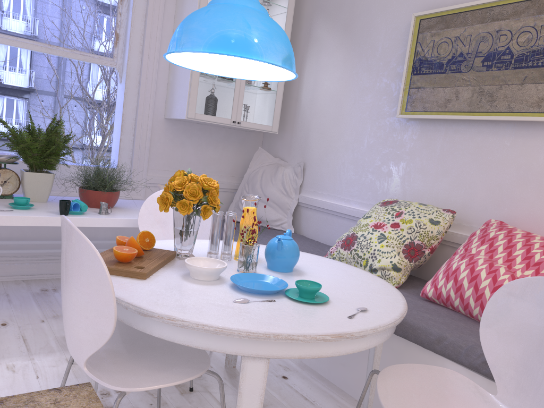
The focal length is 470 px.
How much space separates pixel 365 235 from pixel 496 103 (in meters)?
0.95

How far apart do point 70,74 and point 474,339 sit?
20.0 ft

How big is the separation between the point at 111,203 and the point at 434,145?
1948 millimetres

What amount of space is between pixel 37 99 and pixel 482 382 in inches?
243

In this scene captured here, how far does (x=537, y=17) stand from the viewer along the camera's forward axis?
2.26m

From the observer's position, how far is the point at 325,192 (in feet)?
11.6

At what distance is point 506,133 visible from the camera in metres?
2.43

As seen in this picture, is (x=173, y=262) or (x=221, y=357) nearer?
(x=173, y=262)

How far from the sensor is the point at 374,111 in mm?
3168

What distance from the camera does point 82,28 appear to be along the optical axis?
11.1 feet

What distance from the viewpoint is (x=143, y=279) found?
1506 millimetres

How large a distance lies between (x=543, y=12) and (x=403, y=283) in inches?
58.7

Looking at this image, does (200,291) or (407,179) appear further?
(407,179)

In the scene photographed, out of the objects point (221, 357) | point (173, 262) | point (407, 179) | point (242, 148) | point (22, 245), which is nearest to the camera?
point (173, 262)

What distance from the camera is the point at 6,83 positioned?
589 cm

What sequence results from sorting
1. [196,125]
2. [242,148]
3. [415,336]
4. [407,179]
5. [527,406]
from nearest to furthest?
[527,406]
[415,336]
[407,179]
[196,125]
[242,148]

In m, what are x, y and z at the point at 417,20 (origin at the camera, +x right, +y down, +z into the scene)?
(0.88, -1.10, 2.83)

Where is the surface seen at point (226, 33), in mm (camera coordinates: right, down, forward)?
(-169, -627, 1730)

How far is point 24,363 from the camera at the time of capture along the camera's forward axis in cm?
212

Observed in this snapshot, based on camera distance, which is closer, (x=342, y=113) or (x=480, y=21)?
(x=480, y=21)

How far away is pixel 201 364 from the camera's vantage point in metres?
1.38

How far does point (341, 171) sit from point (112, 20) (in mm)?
2023

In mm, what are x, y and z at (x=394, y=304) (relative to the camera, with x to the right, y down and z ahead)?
(419, 341, 1605)
